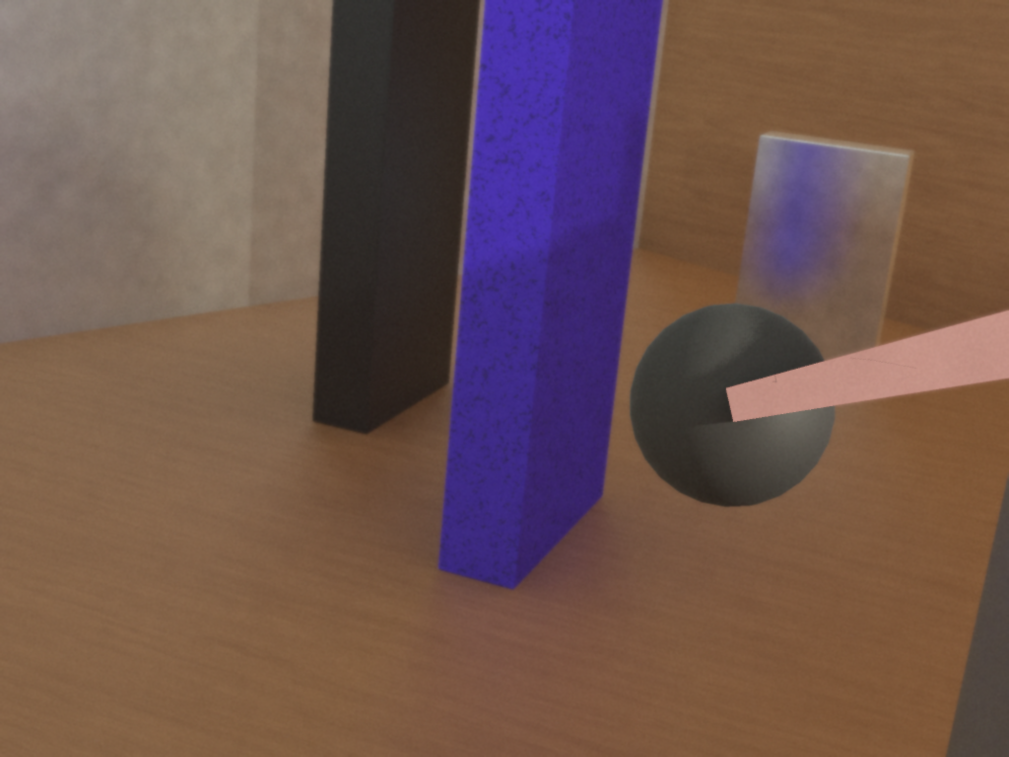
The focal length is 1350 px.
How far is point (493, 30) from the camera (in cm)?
208.2
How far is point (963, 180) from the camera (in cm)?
412.5
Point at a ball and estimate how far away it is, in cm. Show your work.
Location: (700, 409)
Endpoints: (707, 307), (754, 504)
Span in the image = sqrt((754 - 707)**2 + (504 - 307)**2) = 203 px
Actual span ~ 4.6 cm
Depth = focal length * actual span / span in the image = 1350 * 4.6 / 203 = 30.6 cm
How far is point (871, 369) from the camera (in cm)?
27.3
